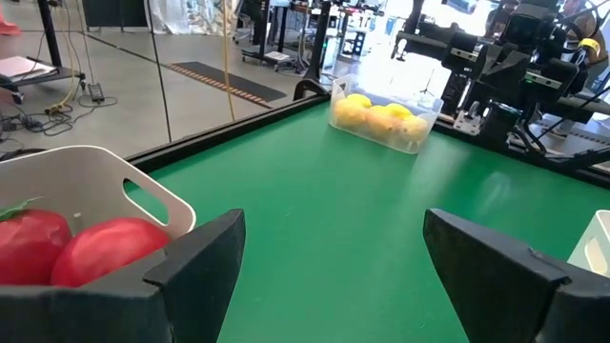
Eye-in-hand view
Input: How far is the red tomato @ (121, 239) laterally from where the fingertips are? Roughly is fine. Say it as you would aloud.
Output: five inches to the left
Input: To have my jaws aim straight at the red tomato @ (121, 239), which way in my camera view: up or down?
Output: down
